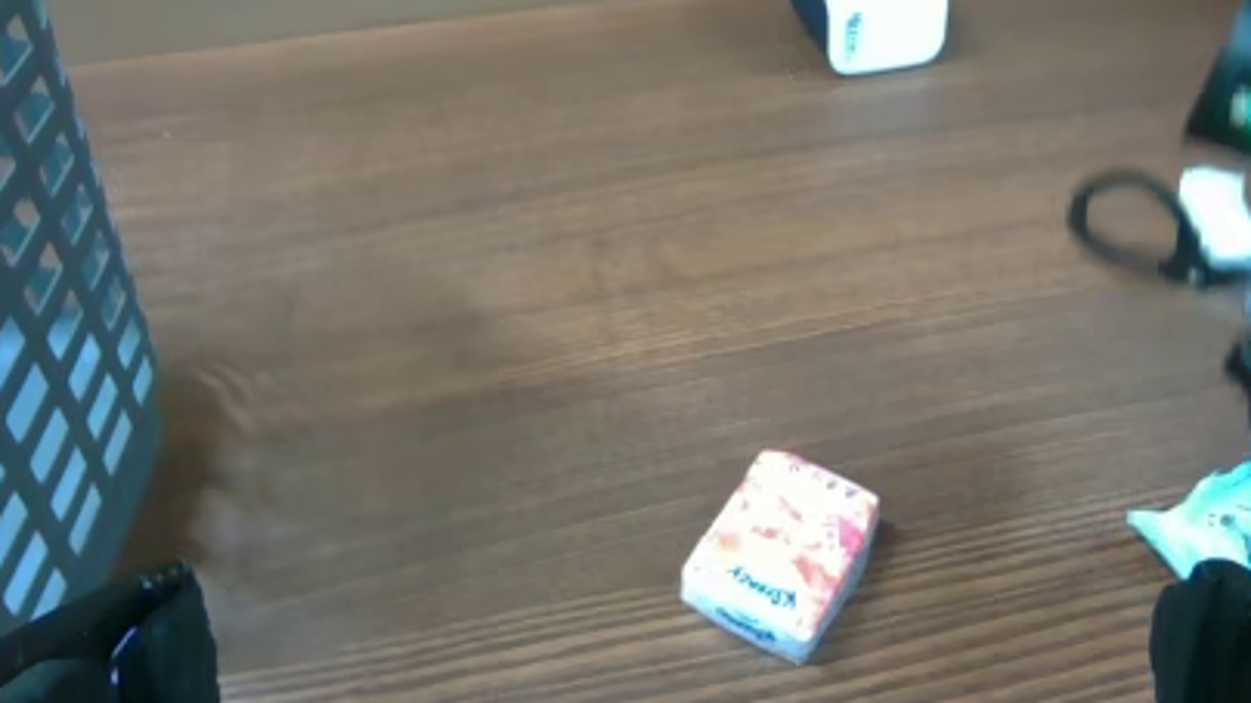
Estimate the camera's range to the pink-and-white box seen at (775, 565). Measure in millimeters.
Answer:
I'd say 396 millimeters.
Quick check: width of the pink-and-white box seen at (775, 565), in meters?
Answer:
Probably around 0.060 meters.
